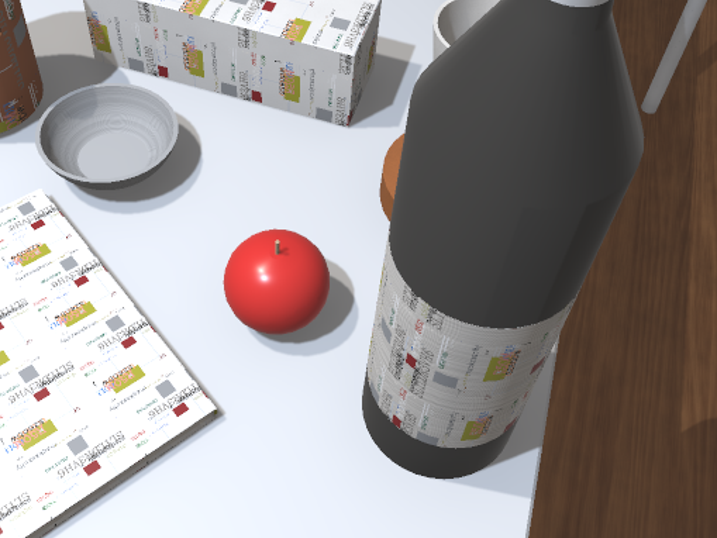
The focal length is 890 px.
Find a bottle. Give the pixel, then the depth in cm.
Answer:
(502, 202), 30.2 cm

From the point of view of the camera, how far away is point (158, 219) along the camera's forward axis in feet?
1.90

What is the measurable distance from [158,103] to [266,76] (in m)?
0.08

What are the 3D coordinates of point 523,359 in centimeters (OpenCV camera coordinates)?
(7.3, 4.0, 39.3)

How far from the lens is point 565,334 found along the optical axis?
131.3cm

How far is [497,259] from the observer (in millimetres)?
327

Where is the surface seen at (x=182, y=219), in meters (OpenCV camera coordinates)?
(-0.114, -0.033, 0.580)

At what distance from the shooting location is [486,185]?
11.86 inches

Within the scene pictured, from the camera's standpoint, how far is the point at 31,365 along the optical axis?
19.68 inches

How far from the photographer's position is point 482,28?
0.971 feet

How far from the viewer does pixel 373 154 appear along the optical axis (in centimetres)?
62.6

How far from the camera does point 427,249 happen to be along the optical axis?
345 mm
